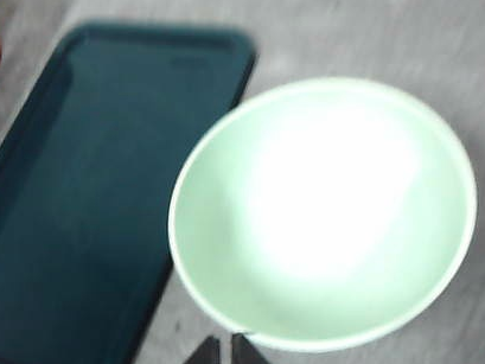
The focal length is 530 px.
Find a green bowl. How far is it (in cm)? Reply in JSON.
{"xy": [323, 212], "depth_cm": 30.3}
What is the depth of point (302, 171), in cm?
31.5
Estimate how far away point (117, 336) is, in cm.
29.5
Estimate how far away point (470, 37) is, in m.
0.32
